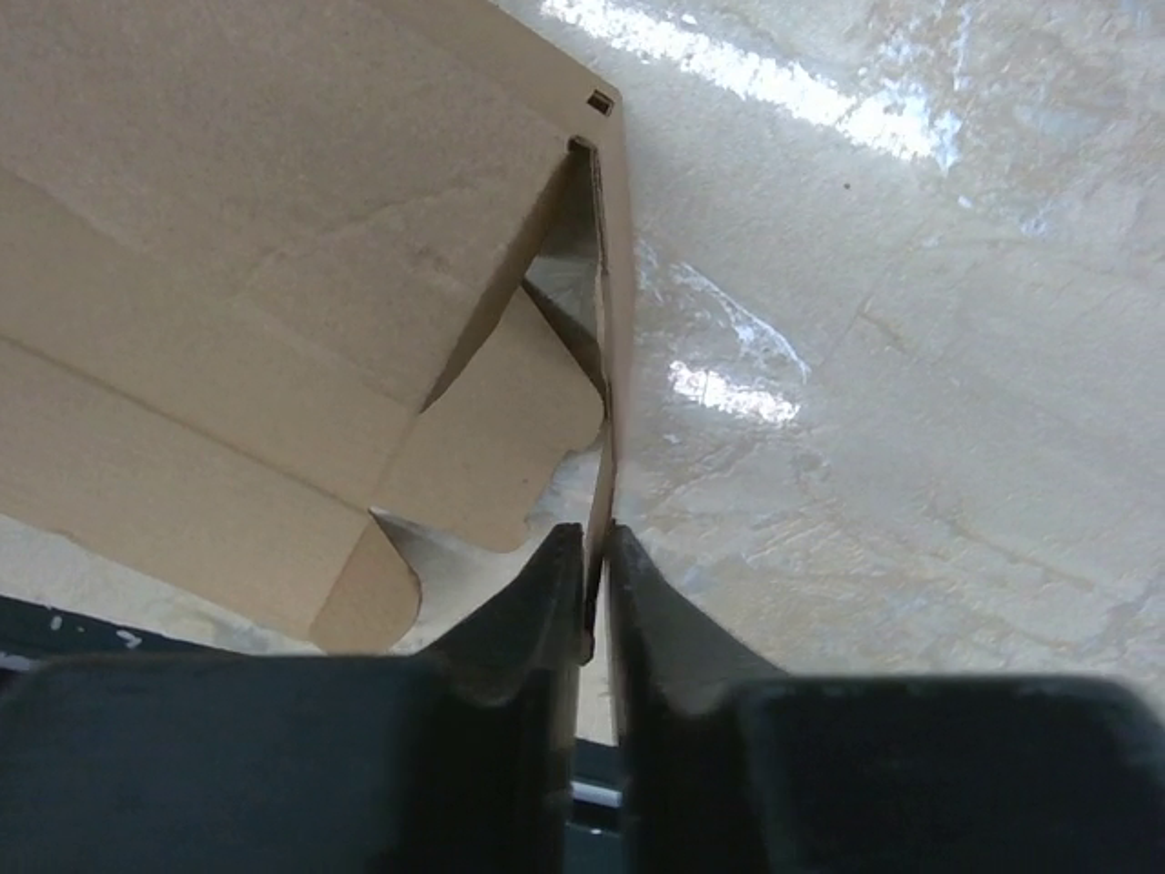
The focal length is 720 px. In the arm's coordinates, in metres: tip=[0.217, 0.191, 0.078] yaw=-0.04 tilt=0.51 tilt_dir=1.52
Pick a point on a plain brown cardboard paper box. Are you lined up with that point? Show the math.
Plain brown cardboard paper box: at (277, 208)
Where the gripper would land: (591, 428)
Gap right in the image ≈ -0.044 m
Gap up in the image ≈ 0.066 m
Image right, in the arm's axes = (cos(yaw), sin(yaw)) = (cos(-0.04), sin(-0.04)) = (0.999, -0.040)
Image up, in the arm's axes = (-sin(yaw), cos(yaw)) = (0.040, 0.999)
Move = gap right * image right + gap up * image up = -0.044 * (0.999, -0.040) + 0.066 * (0.040, 0.999) = (-0.041, 0.068) m
Goal = tip + move = (0.217, 0.191) + (-0.041, 0.068) = (0.176, 0.259) m
Distance to move = sqrt((-0.041)^2 + 0.068^2) = 0.079 m
Lined up (within 0.02 m)? 0.079 >= 0.02, so no
